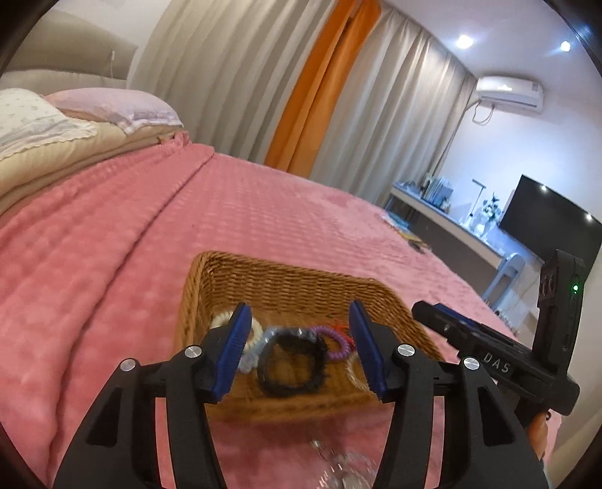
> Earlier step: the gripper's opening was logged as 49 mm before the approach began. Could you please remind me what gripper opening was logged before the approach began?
It was 49 mm.
> Of point 472,348 and point 221,386, which one is farther from the camera? Reply in plain English.
The more distant is point 472,348.
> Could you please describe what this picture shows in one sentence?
A black gripper with blue fingertips is held over a bed with a pink quilted cover, where a woven basket holds several hair ties, with curtains, a desk and a wall-mounted screen in the background.
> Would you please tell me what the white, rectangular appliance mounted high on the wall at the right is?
It is an air conditioner.
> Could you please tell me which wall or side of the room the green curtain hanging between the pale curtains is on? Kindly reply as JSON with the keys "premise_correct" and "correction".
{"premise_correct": false, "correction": "The curtain hanging between the pale curtains is orange, not green; it is behind the bed, near the top centre of the picture."}
> Quick one: depth of the wicker basket located at 285,278? [cm] Reply in plain English.
Close to 28.8 centimetres.
